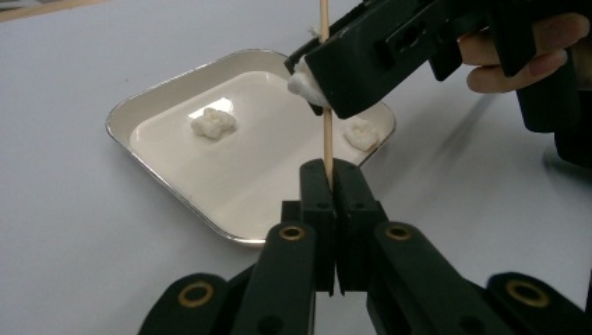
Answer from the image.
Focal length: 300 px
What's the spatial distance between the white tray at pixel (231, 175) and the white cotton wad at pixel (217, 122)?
Around 4.0 centimetres, point to point.

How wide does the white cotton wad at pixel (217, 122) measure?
2.5 centimetres or so.

